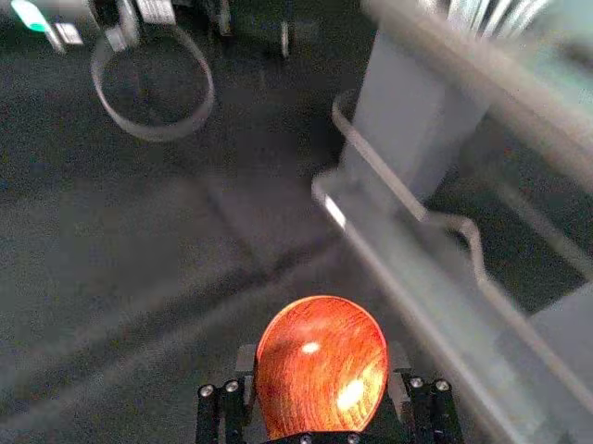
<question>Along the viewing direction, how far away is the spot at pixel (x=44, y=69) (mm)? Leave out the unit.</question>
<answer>355</answer>
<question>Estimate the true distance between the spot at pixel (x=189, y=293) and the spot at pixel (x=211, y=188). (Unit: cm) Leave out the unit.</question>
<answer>9.2</answer>
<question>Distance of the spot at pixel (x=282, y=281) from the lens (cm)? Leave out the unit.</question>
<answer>25.7</answer>
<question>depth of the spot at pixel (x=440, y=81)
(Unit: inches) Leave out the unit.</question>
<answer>6.7</answer>
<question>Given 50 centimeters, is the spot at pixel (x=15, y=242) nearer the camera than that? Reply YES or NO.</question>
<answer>YES.</answer>
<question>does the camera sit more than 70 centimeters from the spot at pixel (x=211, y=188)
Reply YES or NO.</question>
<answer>NO.</answer>
